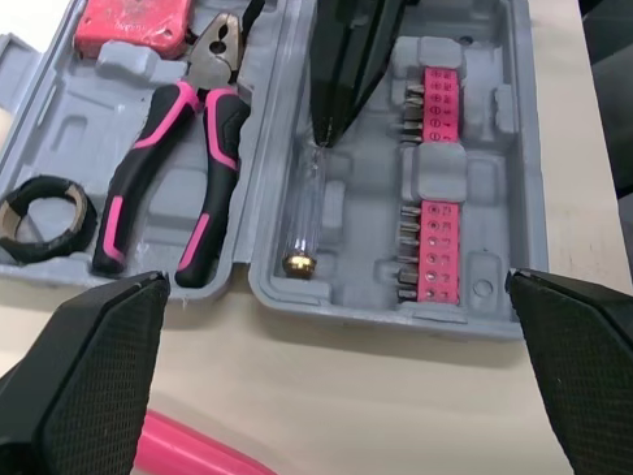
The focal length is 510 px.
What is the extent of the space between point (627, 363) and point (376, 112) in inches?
7.96

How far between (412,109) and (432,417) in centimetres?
13.9

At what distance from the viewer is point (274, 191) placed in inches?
8.79

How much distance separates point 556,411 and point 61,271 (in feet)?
0.649

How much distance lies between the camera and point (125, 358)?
77mm

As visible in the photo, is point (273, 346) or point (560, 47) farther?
point (560, 47)

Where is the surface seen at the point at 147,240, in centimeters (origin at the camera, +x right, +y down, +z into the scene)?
(-7.7, 0.1, 23.0)

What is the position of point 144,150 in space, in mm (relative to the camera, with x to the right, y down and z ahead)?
(-79, -40, 234)

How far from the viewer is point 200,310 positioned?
0.223 m

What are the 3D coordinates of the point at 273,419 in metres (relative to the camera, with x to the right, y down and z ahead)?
(-0.017, 0.073, 0.204)

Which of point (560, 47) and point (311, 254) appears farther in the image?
point (560, 47)

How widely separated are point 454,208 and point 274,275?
8.1 cm

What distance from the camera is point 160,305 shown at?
99mm

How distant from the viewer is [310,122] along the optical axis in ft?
0.798

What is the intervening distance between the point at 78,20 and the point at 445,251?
23.2 cm

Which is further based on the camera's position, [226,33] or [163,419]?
[226,33]

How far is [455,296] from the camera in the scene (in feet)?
0.672

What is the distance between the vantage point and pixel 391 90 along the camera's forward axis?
25.6 cm

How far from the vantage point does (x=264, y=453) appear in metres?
0.199

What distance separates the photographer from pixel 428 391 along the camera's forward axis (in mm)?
205

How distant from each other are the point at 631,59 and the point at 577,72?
6.49 inches
